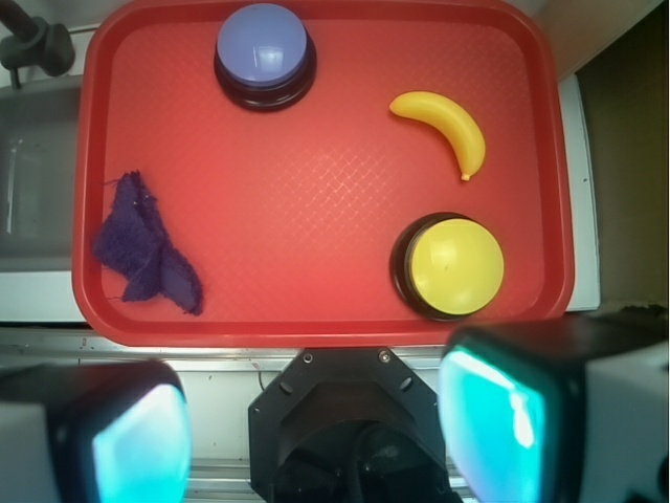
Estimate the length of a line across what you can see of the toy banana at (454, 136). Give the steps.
Physical span: about 8.0 cm
Edge pixels: (409, 92), (481, 162)
Span in pixels = sqrt((481 - 409)^2 + (162 - 92)^2) = 100 px
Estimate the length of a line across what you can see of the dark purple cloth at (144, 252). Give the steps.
Physical span: about 5.1 cm
Edge pixels: (113, 270), (170, 239)
Span in pixels = sqrt((170 - 113)^2 + (270 - 239)^2) = 65 px
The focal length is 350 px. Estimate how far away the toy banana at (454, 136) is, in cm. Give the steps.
Distance from the camera = focal length * physical span / span in pixels = 350 * 8.0 / 100 = 28.0 cm
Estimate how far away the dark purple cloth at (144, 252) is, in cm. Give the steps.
Distance from the camera = focal length * physical span / span in pixels = 350 * 5.1 / 65 = 27.5 cm
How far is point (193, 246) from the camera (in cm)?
28.3
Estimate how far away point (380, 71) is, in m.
0.295
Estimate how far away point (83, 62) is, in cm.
30.2
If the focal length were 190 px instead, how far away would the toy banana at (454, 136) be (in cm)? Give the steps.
Distance from the camera = focal length * physical span / span in pixels = 190 * 8.0 / 100 = 15.2 cm
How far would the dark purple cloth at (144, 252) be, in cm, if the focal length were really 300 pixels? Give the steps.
Distance from the camera = focal length * physical span / span in pixels = 300 * 5.1 / 65 = 23.5 cm
